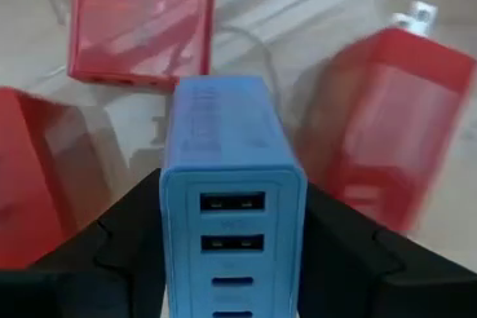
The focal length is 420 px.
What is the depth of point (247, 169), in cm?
7.4
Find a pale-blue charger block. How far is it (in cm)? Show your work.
Pixel: (229, 188)
Opposite edges: (160, 208), (304, 208)
Span in pixels = 304 - 160 = 144 px
Actual span ≈ 2.6 cm
Depth = focal length * actual span / span in pixels = 420 * 2.6 / 144 = 7.6 cm
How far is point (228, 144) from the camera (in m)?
0.08
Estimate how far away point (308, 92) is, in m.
0.16
